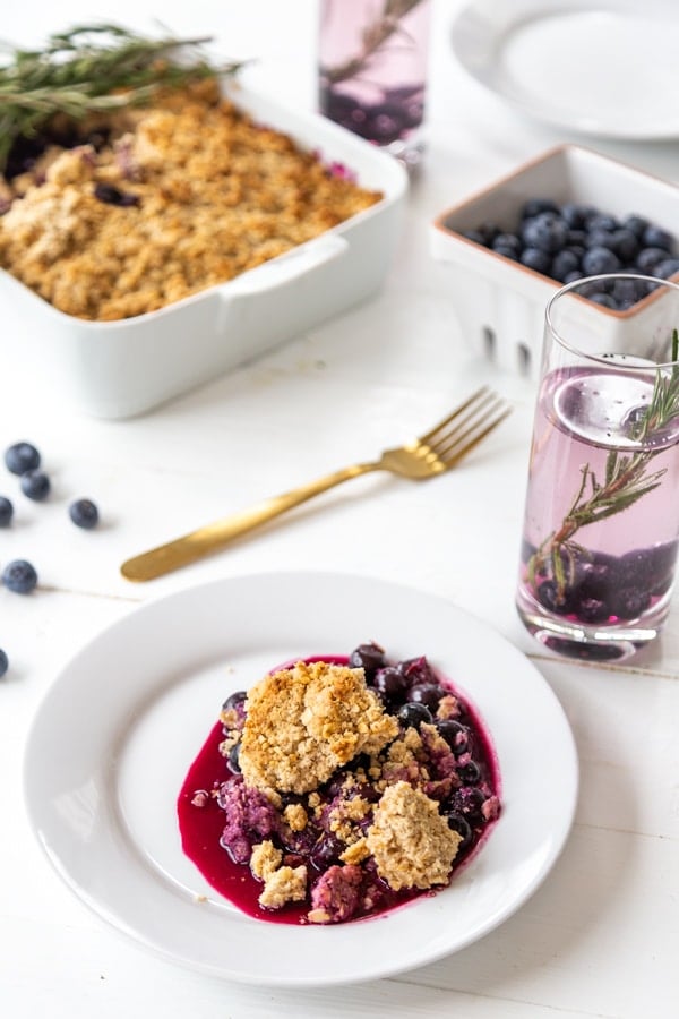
What is the distance between the camera and the serving of blueberry crisp in centimetres? Number only.
71.9

Give me the range from the camera to the gold fork. Answer in centimetres. Number only.
89.5

What's the z-distance of the fork tine at pixel <458, 412> from the camera in centimetres? Number only.
91.9

